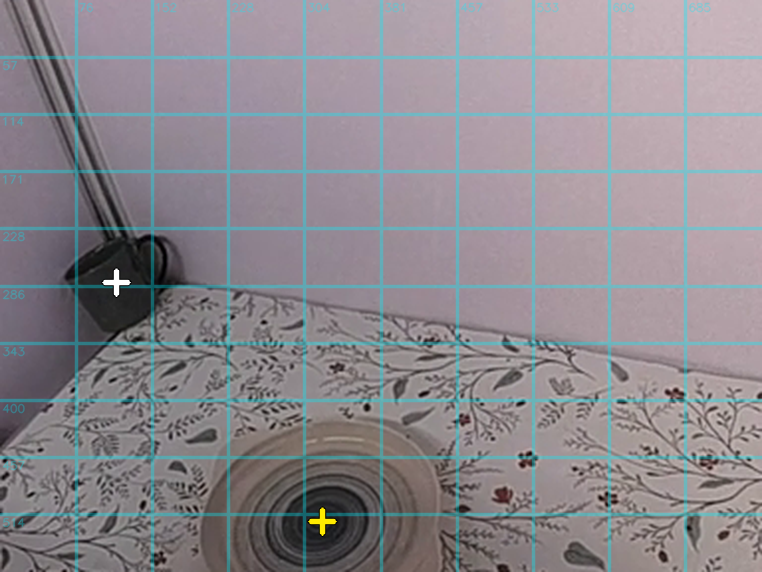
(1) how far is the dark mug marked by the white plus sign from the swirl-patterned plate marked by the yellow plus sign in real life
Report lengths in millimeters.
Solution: 421 millimetres
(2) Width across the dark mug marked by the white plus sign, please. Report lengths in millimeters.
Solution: 124 millimetres
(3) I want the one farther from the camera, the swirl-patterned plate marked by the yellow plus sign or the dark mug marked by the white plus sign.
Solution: the dark mug
